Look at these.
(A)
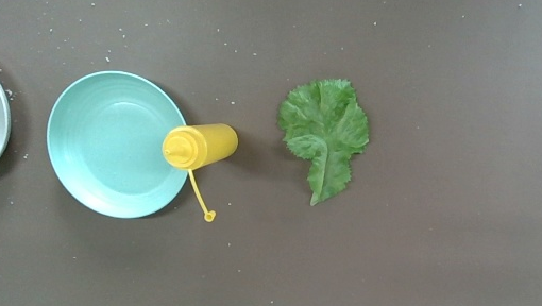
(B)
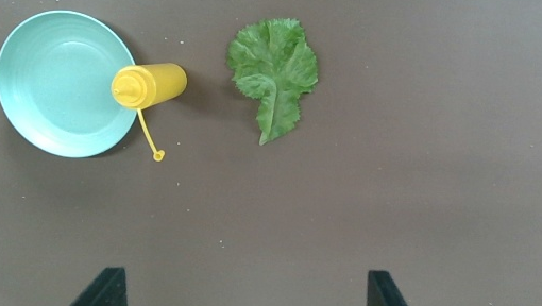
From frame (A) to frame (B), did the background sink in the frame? No.
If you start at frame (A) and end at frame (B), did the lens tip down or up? Down.
